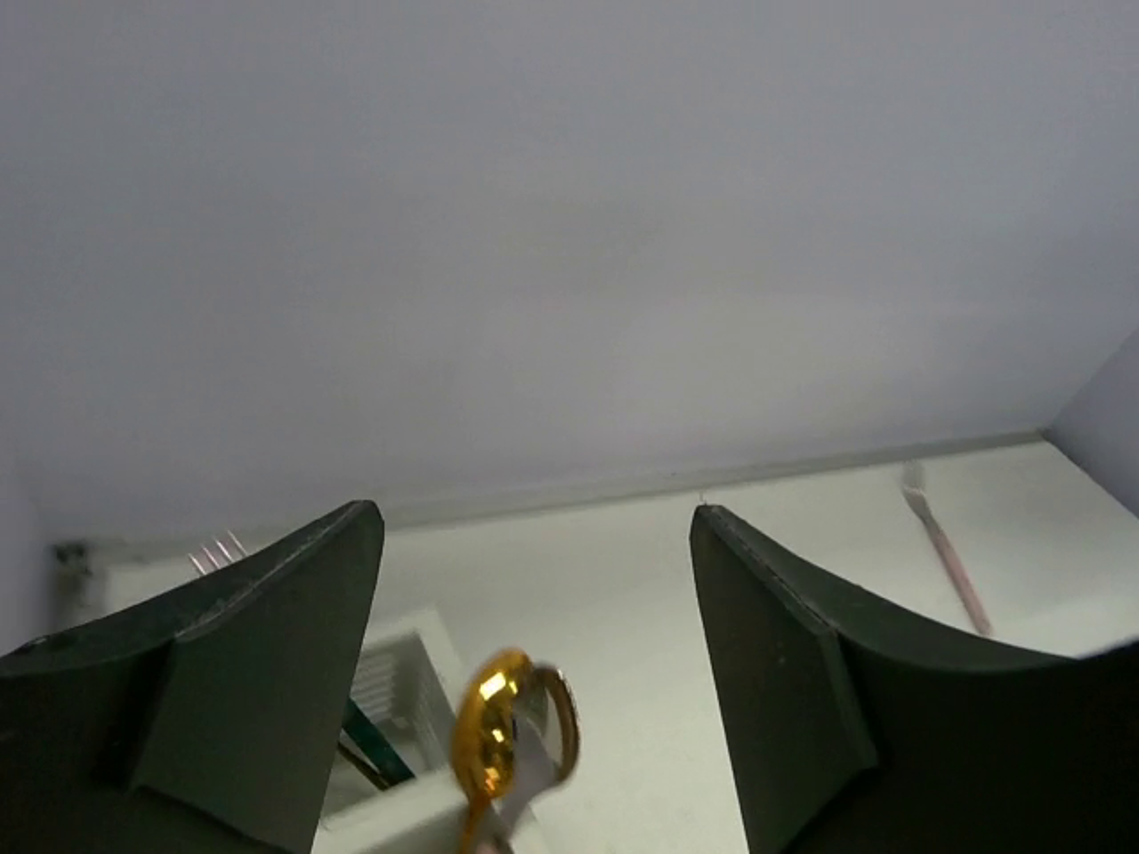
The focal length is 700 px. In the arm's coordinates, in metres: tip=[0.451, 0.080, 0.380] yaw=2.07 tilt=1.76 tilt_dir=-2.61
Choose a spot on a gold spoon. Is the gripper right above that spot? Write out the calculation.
Gold spoon: at (504, 728)
Where the gripper would land: below the image
Offset right in the image ≈ 0.021 m
Offset up in the image ≈ 0.059 m
Image right, in the arm's axes = (cos(yaw), sin(yaw)) = (cos(2.07), sin(2.07)) = (-0.479, 0.878)
Image up, in the arm's axes = (-sin(yaw), cos(yaw)) = (-0.878, -0.479)
Move = offset right × image right + offset up × image up = 0.021 × (-0.479, 0.878) + 0.059 × (-0.878, -0.479) = (-0.062, -0.010) m
Target = tip + move = (0.451, 0.080) + (-0.062, -0.010) = (0.389, 0.070) m
Length of the move = √((-0.062)² + (-0.010)²) = 0.063 m
Lined up (within 0.02 m)? 0.063 ≥ 0.02, so no
